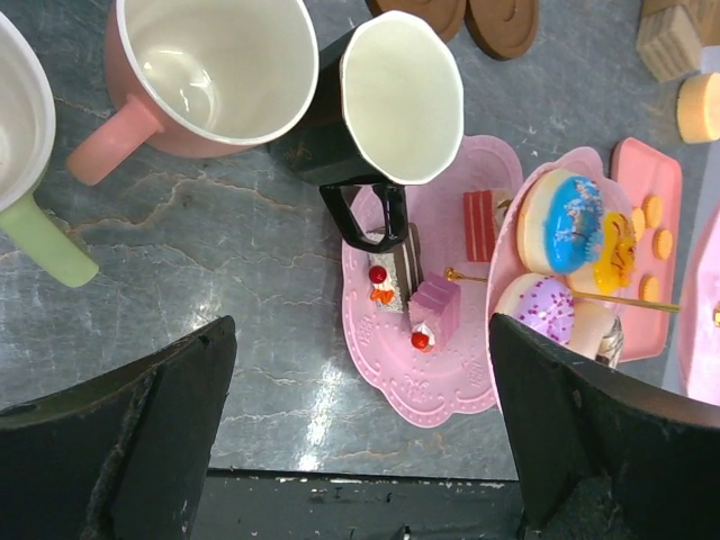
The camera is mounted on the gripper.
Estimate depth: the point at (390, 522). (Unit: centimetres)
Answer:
about 38.6 centimetres
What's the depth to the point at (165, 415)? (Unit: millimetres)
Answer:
about 99 millimetres
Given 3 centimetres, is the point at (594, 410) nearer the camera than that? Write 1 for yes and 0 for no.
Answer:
0
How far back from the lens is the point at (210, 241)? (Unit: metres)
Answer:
about 0.278 metres
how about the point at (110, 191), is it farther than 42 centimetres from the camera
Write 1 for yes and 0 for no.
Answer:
0
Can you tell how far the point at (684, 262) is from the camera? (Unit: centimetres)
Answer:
about 77.1 centimetres
